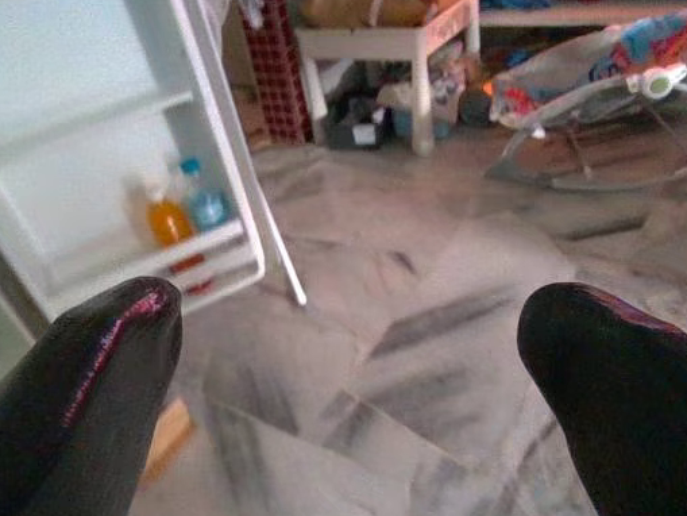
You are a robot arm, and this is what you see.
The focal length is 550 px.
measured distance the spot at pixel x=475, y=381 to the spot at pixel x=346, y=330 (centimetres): 30.8
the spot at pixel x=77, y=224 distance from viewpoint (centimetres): 83.7
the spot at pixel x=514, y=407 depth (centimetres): 98.2
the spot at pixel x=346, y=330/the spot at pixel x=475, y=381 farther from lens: spot at pixel x=346, y=330
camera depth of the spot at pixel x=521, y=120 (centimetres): 149.7
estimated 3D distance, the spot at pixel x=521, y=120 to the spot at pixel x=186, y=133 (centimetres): 98.5
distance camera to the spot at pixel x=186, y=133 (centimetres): 84.3
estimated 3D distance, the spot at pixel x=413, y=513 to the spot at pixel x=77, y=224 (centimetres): 69.4
